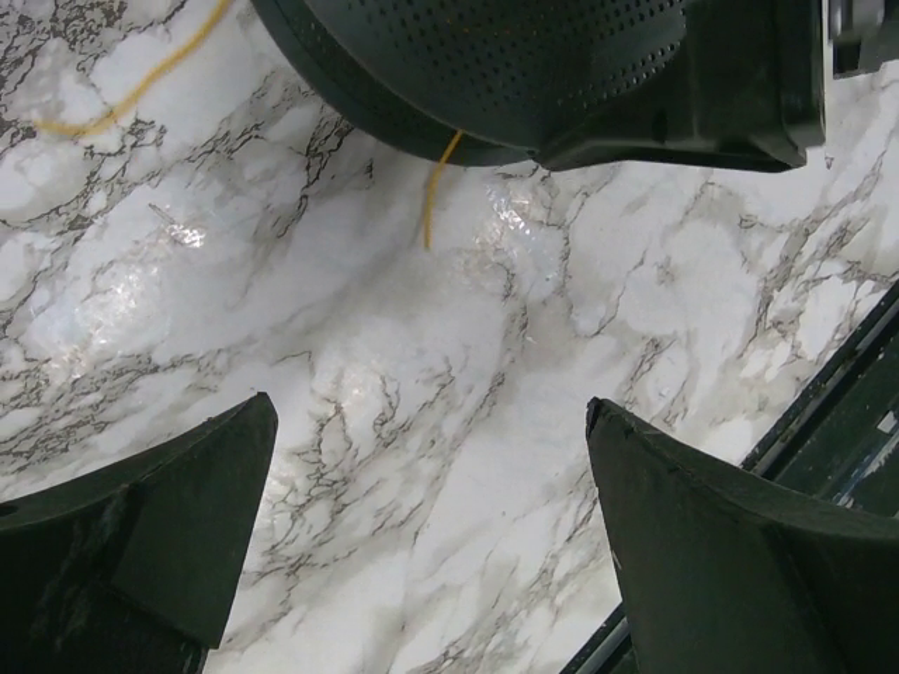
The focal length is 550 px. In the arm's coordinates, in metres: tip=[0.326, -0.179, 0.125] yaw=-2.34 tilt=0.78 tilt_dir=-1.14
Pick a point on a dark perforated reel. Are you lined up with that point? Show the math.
Dark perforated reel: at (559, 83)
Spot straight below the gripper: (359, 349)
Offset right in the picture ≈ 0.057 m
Offset up in the picture ≈ 0.099 m
Picture right, in the arm's axes = (cos(yaw), sin(yaw)) = (cos(-2.34), sin(-2.34)) = (-0.696, -0.718)
Picture up, in the arm's axes = (-sin(yaw), cos(yaw)) = (0.718, -0.696)
Move = offset right · picture right + offset up · picture up = 0.057 · (-0.696, -0.718) + 0.099 · (0.718, -0.696) = (0.031, -0.110) m
New position = tip + move = (0.326, -0.179) + (0.031, -0.110) = (0.357, -0.289) m
Distance to move = √(0.031² + (-0.110)²) = 0.114 m
Lined up (within 0.02 m)? 0.114 ≥ 0.02, so no
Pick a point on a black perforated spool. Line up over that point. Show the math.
Black perforated spool: at (503, 70)
Spot straight below the gripper: (359, 349)
Offset right in the picture ≈ 0.036 m
Offset up in the picture ≈ 0.101 m
Picture right, in the arm's axes = (cos(yaw), sin(yaw)) = (cos(-2.34), sin(-2.34)) = (-0.696, -0.718)
Picture up, in the arm's axes = (-sin(yaw), cos(yaw)) = (0.718, -0.696)
Move = offset right · picture right + offset up · picture up = 0.036 · (-0.696, -0.718) + 0.101 · (0.718, -0.696) = (0.047, -0.096) m
New position = tip + move = (0.326, -0.179) + (0.047, -0.096) = (0.373, -0.275) m
Distance to move = √(0.047² + (-0.096)²) = 0.107 m
Already lined up (within 0.02 m)? 0.107 ≥ 0.02, so no
